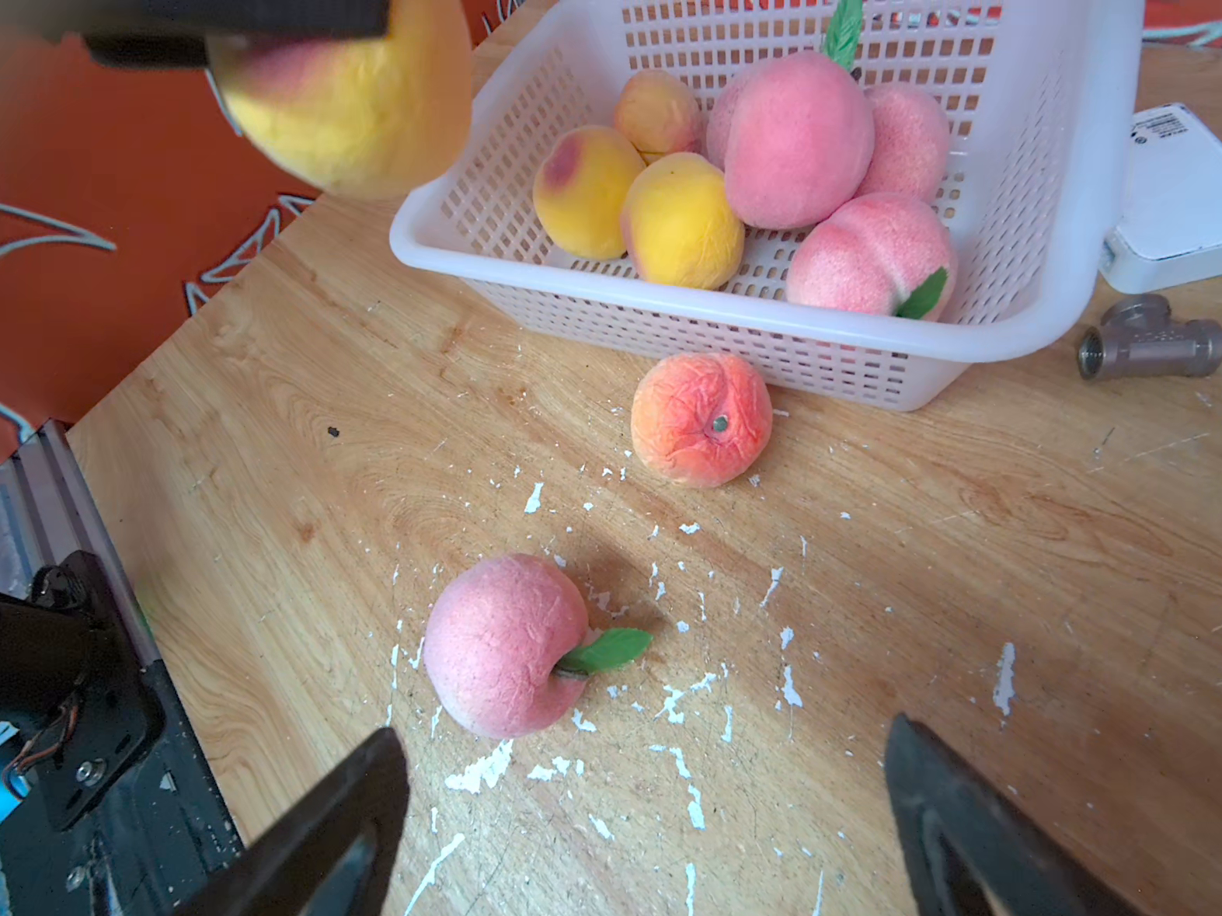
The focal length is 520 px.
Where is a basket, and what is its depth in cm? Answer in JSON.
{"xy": [1028, 69], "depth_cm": 29.4}
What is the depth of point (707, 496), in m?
0.30
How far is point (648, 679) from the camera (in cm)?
26.1
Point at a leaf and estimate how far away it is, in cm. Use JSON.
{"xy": [924, 296], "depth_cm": 24.0}
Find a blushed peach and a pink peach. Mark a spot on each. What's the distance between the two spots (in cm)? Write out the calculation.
Blushed peach: pixel (701, 405), depth ≈ 24.8 cm
Pink peach: pixel (873, 254), depth ≈ 24.6 cm
Difference across the image ≈ 10.4 cm
Depth difference = 24.8 - 24.6 = 0.2 cm
Total distance = √(difference across the image² + depth difference²) = √(10.4² + 0.2²) = 10.4 cm
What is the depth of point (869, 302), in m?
0.24
